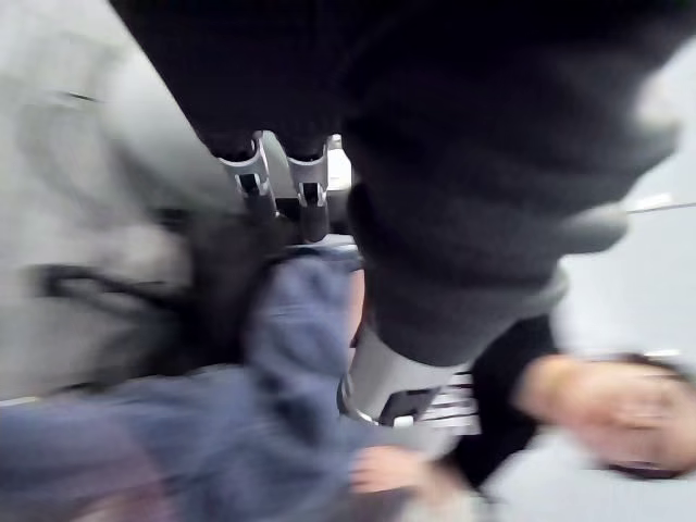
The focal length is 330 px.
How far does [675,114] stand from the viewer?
0.049 metres

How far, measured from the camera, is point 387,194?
6.7 cm

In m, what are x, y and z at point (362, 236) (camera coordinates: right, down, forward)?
(0.001, -0.009, 0.080)

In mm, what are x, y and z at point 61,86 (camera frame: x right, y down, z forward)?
(-623, -394, 671)

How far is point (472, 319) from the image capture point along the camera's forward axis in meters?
0.085

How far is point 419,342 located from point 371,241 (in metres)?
0.036

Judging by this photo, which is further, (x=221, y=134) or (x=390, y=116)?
(x=221, y=134)

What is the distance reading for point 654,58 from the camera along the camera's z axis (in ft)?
0.137

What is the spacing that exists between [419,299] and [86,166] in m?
0.933

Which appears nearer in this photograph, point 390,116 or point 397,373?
point 390,116

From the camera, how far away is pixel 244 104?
71mm

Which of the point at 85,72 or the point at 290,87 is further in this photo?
the point at 85,72

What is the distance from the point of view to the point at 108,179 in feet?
2.546

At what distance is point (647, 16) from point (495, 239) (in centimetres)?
3.6

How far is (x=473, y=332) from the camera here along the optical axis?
91mm

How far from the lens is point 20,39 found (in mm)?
597

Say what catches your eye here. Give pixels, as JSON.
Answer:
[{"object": "blurred person", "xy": [218, 458]}]

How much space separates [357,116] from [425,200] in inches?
0.82
